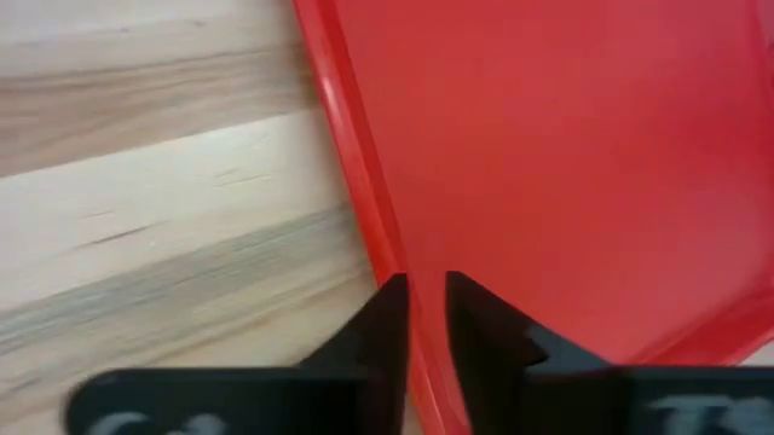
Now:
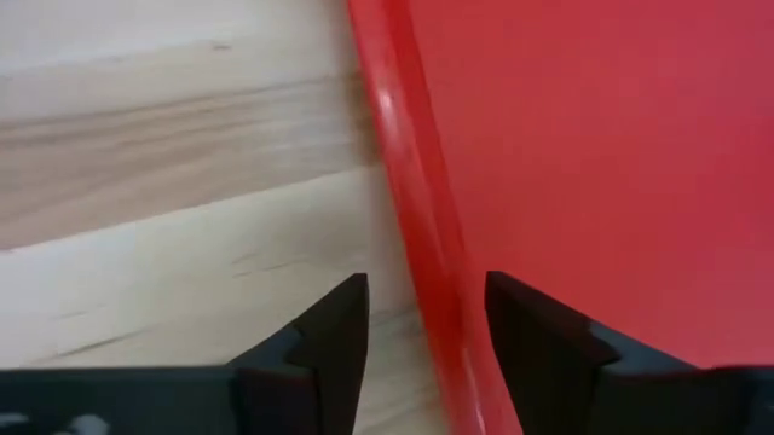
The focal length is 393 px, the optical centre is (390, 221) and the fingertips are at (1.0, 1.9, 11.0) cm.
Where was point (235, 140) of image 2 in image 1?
[211, 90]
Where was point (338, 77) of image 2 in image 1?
[283, 46]
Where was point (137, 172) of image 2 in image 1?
[141, 111]
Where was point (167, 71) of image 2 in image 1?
[161, 40]
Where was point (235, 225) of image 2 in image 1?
[216, 149]
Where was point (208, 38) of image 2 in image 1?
[190, 17]
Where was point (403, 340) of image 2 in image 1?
[340, 230]
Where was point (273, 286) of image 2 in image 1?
[249, 193]
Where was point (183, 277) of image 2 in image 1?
[181, 186]
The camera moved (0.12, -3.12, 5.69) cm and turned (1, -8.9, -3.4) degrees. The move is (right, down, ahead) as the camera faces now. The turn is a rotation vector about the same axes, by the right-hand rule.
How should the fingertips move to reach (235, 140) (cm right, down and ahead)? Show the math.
Same point in image 1: (211, 90)
Lens distortion: small
Corrected for the turn = (211, 90) rotated by (-1, 8.9, 3.4) degrees = (288, 96)
Disparity in x = 288 - 235 = 53 px
Pixels from centre = 288 - 390 = -102 px
Depth = (focal length × move right - pixels from centre × move ahead) / disparity = (393 × 0.12 - (-102) × 5.69) / 53 = (47.16 - (-580.38)) / 53 = 627.54 / 53 = 11.8 cm
Right of the camera = (x - centre x) × depth / focal length = (235 - 390) × 11.8 / 393 = -4.7 cm
Down from the camera = (y - centre y) × depth / focal length = (140 - 221) × 11.8 / 393 = -2.4 cm
From the fingertips = (right, down, depth) - fingertips = (-4.7, -2.4, 11.8) - (1.0, 1.9, 11.0) = (-5.7, -4.3, 0.8) cm
Between the fingers? no
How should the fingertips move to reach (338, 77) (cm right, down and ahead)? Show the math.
Same point in image 1: (283, 46)
Lens distortion: small, but the point shifts too little to triangulate reliably
Estimated depth ≈ 11.8 cm
Right of the camera = (x - centre x) × depth / focal length = (338 - 390) × 11.8 / 393 = -1.6 cm
Down from the camera = (y - centre y) × depth / focal length = (77 - 221) × 11.8 / 393 = -4.3 cm
From the fingertips = (right, down, depth) - fingertips = (-1.6, -4.3, 11.8) - (1.0, 1.9, 11.0) = (-2.6, -6.2, 0.8) cm
Between the fingers? no
